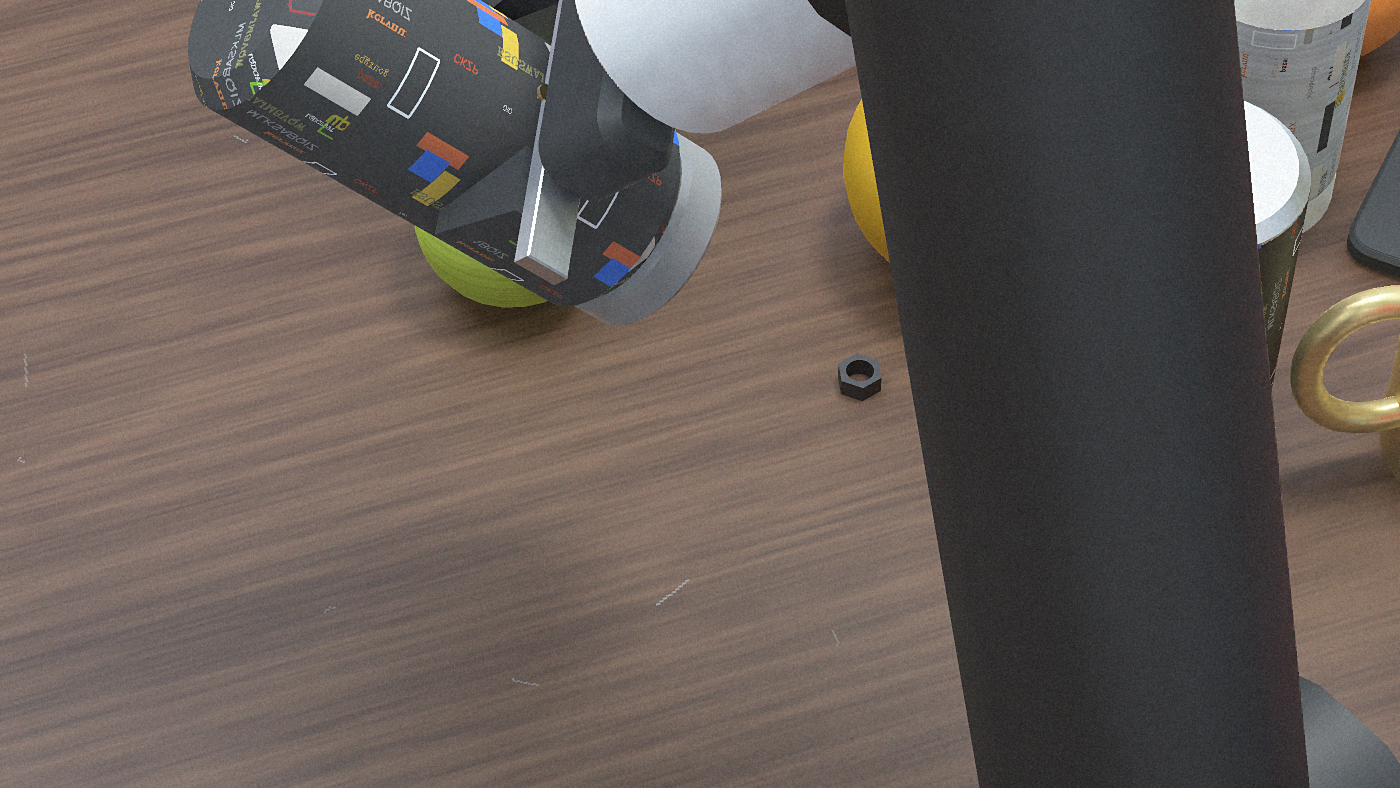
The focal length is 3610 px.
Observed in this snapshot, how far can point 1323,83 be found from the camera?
114.1 cm

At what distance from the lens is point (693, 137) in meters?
1.224

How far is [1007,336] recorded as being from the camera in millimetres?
724

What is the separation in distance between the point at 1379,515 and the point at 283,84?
39.3 cm

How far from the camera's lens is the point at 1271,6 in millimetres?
1112

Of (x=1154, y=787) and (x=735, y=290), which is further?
(x=735, y=290)

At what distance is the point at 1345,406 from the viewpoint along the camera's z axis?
3.643ft

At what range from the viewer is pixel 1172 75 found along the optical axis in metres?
0.692

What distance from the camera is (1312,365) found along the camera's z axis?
1.085m

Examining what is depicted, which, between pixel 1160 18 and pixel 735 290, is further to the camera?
pixel 735 290

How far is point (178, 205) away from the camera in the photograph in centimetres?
120.3

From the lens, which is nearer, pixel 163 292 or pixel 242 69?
pixel 242 69

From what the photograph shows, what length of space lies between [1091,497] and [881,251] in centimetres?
41.9

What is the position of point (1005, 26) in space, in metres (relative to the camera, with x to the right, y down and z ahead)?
(0.057, -0.069, 0.677)

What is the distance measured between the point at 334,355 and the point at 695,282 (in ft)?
0.395

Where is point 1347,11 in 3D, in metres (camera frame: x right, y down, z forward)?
(0.201, -0.119, 1.121)

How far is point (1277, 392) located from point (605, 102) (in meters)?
0.336
